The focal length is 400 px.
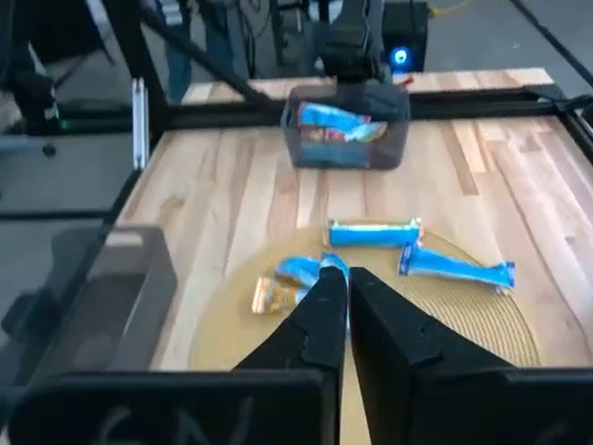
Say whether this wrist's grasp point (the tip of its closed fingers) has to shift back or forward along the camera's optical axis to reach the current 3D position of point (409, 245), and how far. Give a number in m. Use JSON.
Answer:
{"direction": "forward", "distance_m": 0.385}

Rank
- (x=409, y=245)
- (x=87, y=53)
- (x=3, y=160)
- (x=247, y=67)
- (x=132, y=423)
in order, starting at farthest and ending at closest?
(x=87, y=53), (x=3, y=160), (x=247, y=67), (x=409, y=245), (x=132, y=423)

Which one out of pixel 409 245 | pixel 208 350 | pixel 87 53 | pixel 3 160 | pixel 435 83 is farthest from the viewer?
pixel 87 53

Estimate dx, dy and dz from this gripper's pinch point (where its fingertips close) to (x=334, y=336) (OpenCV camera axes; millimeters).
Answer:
(-9, 2, -41)

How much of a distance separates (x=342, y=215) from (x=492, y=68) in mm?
2523

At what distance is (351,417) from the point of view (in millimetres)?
376

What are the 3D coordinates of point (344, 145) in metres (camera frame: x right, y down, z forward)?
(0.074, -0.119, 0.614)

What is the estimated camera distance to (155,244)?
19.03 inches

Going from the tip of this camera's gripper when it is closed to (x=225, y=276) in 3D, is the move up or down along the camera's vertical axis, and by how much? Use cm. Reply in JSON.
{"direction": "down", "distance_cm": 5.0}

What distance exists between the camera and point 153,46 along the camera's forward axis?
2.207ft

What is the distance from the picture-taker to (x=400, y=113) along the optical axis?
0.673 m

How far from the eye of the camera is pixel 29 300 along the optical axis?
0.451m

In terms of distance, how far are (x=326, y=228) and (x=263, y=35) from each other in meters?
2.699

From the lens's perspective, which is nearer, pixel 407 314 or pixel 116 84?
pixel 407 314

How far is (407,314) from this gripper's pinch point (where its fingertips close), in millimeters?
33

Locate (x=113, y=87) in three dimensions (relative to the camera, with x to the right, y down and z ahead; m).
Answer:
(-1.298, -0.962, 2.892)

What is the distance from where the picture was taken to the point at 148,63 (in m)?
0.684

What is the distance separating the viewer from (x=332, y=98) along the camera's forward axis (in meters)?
0.690

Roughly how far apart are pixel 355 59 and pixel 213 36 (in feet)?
4.463

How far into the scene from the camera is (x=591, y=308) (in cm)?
42.5

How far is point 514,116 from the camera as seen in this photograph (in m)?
0.693

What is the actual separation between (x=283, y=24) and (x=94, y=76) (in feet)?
4.849

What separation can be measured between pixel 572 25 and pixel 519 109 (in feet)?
10.023

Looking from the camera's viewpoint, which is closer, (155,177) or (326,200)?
(326,200)

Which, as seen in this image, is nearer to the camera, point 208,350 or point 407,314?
point 407,314

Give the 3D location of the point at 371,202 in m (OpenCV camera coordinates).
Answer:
(0.110, -0.030, 0.582)

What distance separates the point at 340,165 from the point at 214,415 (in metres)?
0.615
